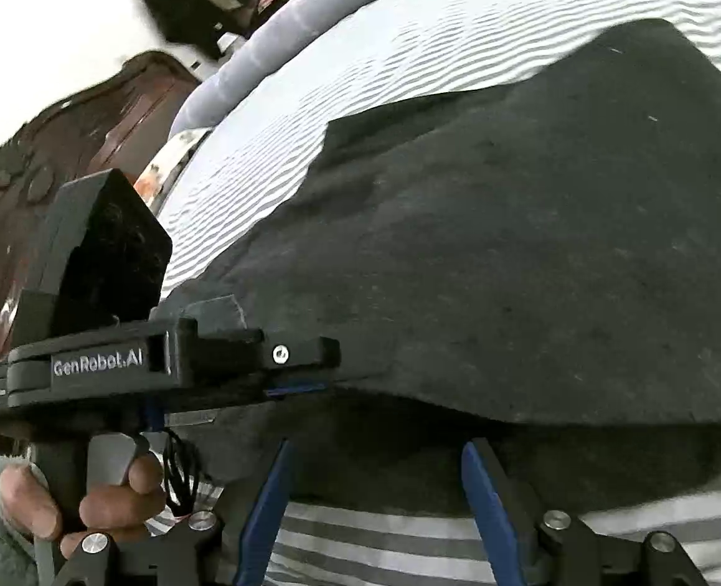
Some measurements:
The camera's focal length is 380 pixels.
Prompt: Between the point at [417, 568] and the point at [101, 91], how far is it, in m? Roughly is fine. Number only.
Response: 2.05

Prompt: Between the point at [107, 515] and the point at [433, 140], how far is it, in m? Roughly is fine. Number only.
Response: 0.25

Prompt: Between the point at [417, 253] and the point at [469, 74], how far is it, in m? Roughly is fine. Number only.
Response: 0.17

